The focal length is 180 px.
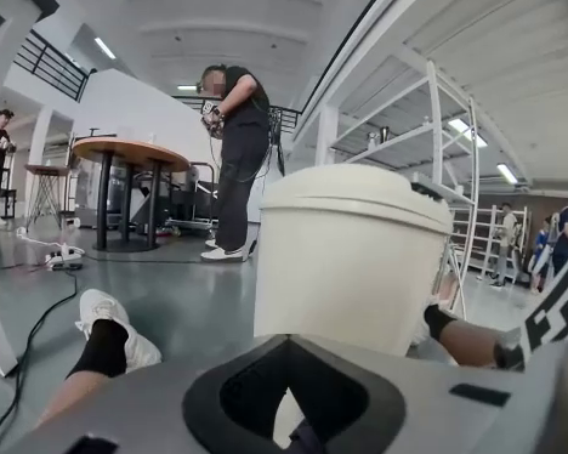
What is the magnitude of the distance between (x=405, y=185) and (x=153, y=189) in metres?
1.682

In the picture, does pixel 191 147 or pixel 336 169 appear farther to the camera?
pixel 191 147

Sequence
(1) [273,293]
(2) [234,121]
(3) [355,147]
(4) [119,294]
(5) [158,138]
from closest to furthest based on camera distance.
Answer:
(1) [273,293]
(4) [119,294]
(2) [234,121]
(3) [355,147]
(5) [158,138]

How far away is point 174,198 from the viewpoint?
1874mm

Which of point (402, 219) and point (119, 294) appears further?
point (119, 294)

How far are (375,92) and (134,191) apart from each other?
367.4cm

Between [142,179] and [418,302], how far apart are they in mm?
2443

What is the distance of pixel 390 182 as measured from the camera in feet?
0.430

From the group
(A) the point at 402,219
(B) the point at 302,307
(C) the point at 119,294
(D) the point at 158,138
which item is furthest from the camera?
(D) the point at 158,138

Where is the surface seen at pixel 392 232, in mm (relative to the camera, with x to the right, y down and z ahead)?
(85, 3, 131)

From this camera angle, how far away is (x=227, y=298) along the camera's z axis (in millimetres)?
733

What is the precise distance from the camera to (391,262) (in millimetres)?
134

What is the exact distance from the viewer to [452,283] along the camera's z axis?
45.82 inches

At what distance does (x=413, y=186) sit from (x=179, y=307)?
0.747m

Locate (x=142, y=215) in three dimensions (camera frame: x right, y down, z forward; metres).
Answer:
(-1.578, -0.156, 1.757)

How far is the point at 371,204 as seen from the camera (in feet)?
0.415

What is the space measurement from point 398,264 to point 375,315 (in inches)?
1.94

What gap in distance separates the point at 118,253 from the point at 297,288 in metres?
1.477

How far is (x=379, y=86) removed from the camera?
7.514ft

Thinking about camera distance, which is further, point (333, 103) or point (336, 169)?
point (333, 103)

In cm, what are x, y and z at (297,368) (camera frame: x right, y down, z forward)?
(0.8, 8.4, 9.0)

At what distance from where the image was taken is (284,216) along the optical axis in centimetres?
18.5

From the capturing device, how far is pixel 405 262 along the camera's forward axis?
0.137m
